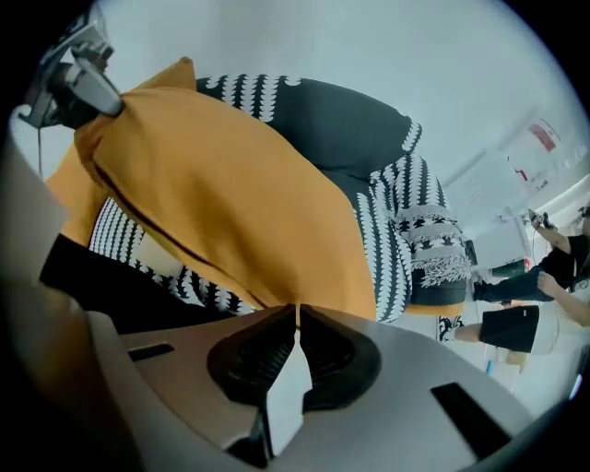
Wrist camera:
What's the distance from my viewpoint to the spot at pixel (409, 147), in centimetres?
40.1 centimetres.
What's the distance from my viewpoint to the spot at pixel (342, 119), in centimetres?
37.5 centimetres.
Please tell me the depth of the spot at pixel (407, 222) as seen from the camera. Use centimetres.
41.1 centimetres.
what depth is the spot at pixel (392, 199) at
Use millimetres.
495 millimetres.
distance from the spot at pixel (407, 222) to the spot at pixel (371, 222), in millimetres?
129 millimetres.
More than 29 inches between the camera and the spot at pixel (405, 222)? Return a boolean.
False
